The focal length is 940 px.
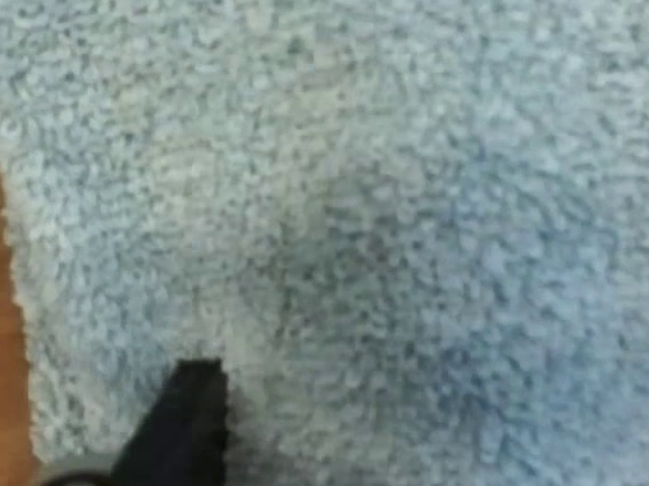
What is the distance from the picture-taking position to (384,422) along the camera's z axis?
146 mm

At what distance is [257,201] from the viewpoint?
0.466 feet

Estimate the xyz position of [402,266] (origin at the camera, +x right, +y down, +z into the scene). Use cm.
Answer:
(1.2, 0.4, 13.9)

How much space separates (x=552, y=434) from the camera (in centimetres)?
14.4

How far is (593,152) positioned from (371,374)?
4.6cm

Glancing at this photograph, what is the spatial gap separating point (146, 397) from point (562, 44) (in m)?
0.083

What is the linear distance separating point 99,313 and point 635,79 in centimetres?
8.8

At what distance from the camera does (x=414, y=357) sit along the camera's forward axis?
142mm

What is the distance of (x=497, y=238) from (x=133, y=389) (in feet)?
0.205

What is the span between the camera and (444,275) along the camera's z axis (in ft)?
0.453

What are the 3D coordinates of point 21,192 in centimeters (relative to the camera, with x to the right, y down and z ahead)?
(-4.8, -0.8, 14.8)

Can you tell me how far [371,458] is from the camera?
0.481 feet

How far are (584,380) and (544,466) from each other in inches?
0.60

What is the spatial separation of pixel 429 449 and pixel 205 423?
0.118 feet

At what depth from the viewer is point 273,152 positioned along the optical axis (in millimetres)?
140

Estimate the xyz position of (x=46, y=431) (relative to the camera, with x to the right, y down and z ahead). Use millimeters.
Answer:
(-47, 32, 156)

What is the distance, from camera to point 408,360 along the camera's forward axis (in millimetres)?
142

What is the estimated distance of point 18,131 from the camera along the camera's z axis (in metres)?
0.146
